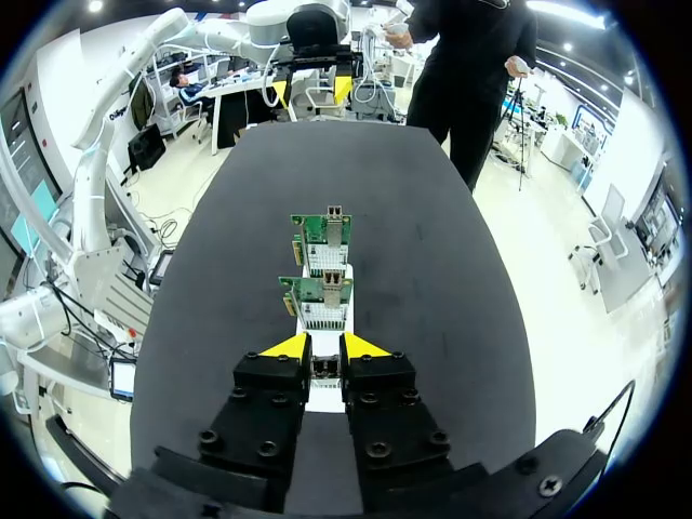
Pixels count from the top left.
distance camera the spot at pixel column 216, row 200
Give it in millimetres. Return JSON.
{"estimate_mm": 486}
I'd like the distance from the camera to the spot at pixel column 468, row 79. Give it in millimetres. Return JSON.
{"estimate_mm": 587}
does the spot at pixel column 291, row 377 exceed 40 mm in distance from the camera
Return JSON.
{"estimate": true}
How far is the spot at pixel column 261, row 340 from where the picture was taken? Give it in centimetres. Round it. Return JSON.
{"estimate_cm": 30}
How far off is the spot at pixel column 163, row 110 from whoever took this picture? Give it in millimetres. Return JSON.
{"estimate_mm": 2173}
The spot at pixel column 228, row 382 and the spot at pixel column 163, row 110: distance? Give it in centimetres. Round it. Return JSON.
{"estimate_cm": 378}
